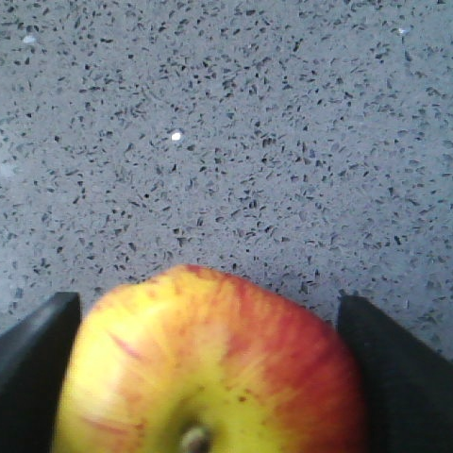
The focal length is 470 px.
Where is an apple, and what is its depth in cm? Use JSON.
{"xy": [192, 360], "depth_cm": 8.6}
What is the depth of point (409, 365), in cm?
8.5
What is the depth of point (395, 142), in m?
0.17
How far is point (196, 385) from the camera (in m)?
0.09
